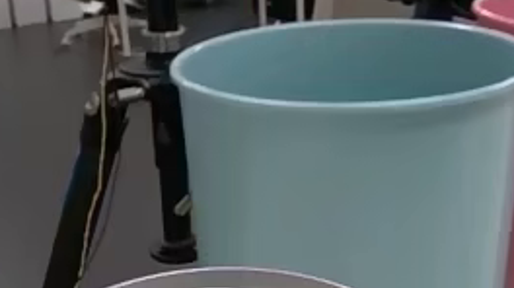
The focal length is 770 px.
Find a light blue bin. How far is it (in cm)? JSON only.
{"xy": [405, 168], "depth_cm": 28.9}
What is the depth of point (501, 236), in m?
0.338
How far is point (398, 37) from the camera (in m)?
0.412
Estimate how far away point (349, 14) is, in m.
1.845
